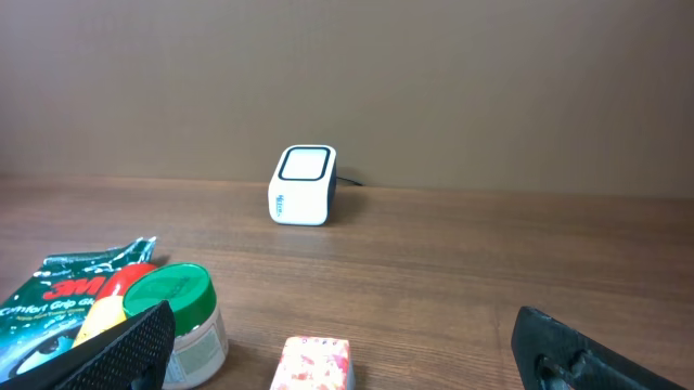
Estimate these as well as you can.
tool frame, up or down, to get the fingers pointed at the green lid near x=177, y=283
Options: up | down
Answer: down
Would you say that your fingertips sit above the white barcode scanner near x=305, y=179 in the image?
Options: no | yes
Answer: no
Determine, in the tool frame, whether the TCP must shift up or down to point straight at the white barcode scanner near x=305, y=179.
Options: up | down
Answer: down
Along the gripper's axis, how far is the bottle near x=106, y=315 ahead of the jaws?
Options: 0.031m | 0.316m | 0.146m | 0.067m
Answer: 0.146m
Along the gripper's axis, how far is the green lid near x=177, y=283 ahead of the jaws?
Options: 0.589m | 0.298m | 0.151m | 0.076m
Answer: 0.151m
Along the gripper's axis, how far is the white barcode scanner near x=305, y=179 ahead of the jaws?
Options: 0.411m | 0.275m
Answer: 0.411m
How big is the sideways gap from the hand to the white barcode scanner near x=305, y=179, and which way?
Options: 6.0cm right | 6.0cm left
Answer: 6.0cm left
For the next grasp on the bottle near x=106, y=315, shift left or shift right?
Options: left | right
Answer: left
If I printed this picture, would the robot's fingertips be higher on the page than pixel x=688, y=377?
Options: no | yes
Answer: yes
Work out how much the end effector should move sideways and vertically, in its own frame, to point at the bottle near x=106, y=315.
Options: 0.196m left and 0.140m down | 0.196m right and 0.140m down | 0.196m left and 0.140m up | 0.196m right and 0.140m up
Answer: 0.196m left and 0.140m down
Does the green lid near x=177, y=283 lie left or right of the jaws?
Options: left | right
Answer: left
